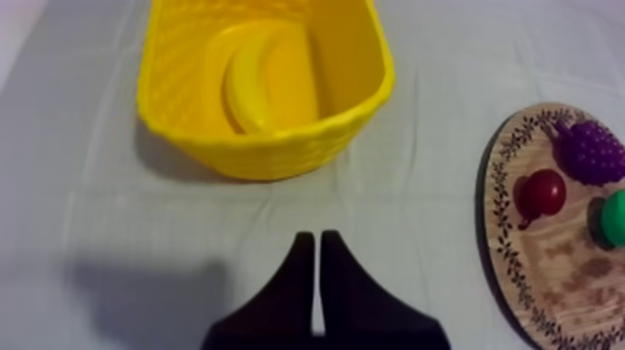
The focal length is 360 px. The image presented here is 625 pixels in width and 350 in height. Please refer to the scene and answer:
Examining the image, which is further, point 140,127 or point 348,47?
point 140,127

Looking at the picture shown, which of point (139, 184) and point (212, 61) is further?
point (212, 61)

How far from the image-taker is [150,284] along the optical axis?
30.2cm

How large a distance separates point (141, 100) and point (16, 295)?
0.278m

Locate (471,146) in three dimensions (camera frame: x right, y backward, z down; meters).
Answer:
(0.178, -0.374, -0.035)

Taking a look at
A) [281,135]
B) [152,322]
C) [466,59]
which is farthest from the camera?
[466,59]

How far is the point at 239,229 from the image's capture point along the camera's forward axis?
328 millimetres

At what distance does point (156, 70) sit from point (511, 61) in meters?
0.448

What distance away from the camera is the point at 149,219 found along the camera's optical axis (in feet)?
1.072

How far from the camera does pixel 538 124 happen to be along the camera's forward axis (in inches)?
14.90

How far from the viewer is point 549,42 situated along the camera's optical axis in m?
0.460

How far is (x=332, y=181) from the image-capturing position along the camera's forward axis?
1.153 feet

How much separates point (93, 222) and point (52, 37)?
0.329 metres

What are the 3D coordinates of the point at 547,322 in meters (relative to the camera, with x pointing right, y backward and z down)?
(0.244, -0.292, 0.150)

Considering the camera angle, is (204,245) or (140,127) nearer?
(204,245)

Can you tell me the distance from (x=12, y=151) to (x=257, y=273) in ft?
1.190

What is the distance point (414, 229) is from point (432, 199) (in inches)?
1.51

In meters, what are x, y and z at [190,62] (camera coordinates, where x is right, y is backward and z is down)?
(-0.130, -0.356, -0.123)

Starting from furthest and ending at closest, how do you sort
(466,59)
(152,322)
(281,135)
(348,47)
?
(466,59), (348,47), (152,322), (281,135)

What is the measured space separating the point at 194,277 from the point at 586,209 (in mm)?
454

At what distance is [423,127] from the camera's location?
380mm

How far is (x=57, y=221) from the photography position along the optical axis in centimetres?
31.9

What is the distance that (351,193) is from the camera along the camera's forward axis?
347mm
